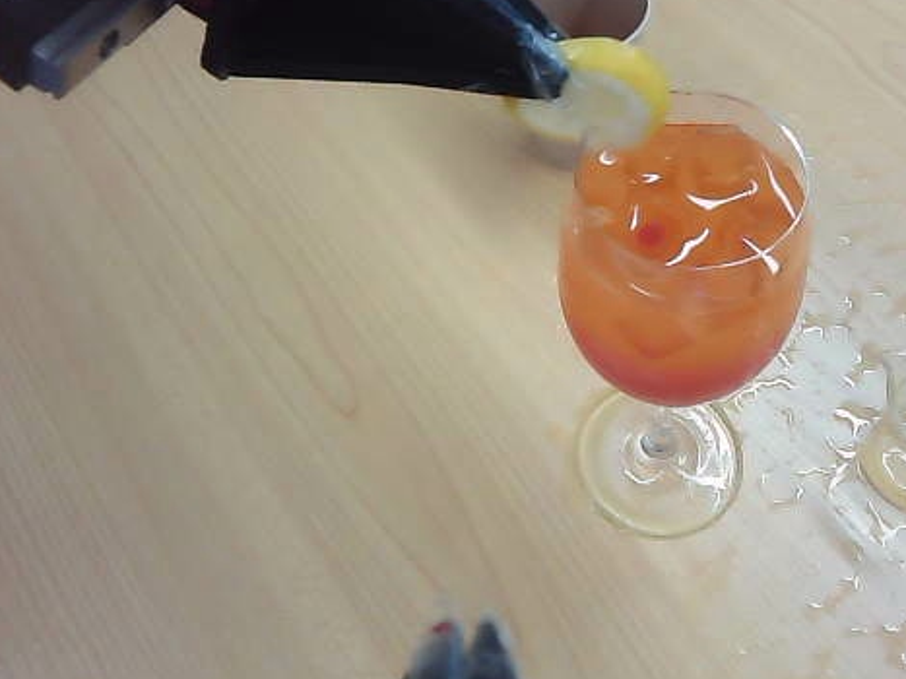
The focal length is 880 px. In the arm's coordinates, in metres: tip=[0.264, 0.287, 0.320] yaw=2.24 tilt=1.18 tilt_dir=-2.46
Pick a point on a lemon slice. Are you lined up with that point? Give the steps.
Lemon slice: at (612, 103)
Where the gripper would land if lowered vertically: below the image
Gap right in the image: about 0.019 m
Gap up in the image: about 0.148 m
Image right, in the arm's axes = (cos(yaw), sin(yaw)) = (cos(2.24), sin(2.24)) = (-0.620, 0.784)
Image up, in the arm's axes = (-sin(yaw), cos(yaw)) = (-0.784, -0.620)
Move = gap right * image right + gap up * image up = 0.019 * (-0.620, 0.784) + 0.148 * (-0.784, -0.620) = (-0.128, -0.077) m
Target = tip + move = (0.264, 0.287) + (-0.128, -0.077) = (0.136, 0.210) m
Length of the move = sqrt((-0.128)^2 + (-0.077)^2) = 0.149 m
Lined up (within 0.02 m)? 0.149 >= 0.02, so no
